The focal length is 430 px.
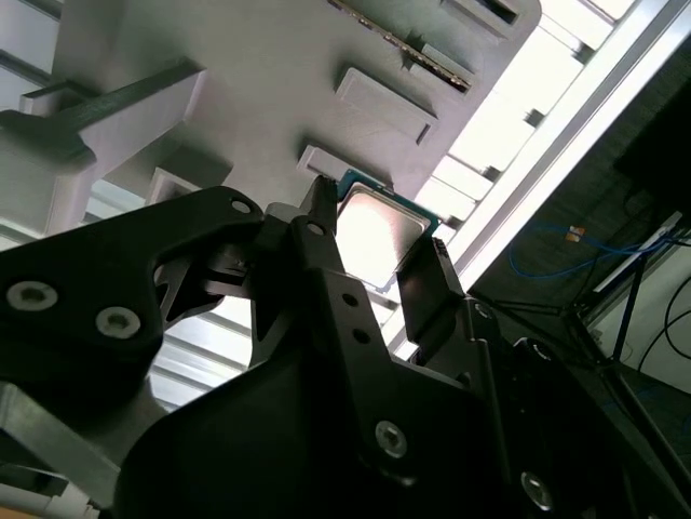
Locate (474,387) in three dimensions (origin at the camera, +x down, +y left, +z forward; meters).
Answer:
(0.029, -0.028, 0.093)

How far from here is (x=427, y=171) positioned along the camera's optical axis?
26.2cm

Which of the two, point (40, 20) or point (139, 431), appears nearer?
point (139, 431)

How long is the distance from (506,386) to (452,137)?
0.191 meters

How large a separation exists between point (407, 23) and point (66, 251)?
205 millimetres

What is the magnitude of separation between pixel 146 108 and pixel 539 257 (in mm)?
1315

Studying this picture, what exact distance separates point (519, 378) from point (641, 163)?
129.4 centimetres

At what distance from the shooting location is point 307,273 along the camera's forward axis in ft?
0.314

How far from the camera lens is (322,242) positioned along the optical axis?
0.360ft

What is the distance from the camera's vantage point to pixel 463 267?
1.011 ft

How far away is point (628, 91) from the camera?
0.242 metres

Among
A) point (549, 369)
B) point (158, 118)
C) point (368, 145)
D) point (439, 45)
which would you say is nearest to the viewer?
point (549, 369)

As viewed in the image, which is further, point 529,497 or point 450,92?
point 450,92

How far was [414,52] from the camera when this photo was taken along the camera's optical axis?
21.1 cm

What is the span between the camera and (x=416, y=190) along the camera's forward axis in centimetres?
26.9

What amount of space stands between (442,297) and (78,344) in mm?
98

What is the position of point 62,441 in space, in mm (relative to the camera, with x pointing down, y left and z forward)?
(27, 41, 61)

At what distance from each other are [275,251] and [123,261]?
4.0 centimetres

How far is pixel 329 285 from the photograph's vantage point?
0.297ft

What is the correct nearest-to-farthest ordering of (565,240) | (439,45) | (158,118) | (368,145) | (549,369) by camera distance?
(549,369)
(158,118)
(439,45)
(368,145)
(565,240)

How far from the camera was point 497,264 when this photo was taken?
52.02 inches

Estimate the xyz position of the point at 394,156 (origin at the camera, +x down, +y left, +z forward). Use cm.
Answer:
(-6.0, -3.0, 25.7)

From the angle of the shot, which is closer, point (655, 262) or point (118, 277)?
point (118, 277)
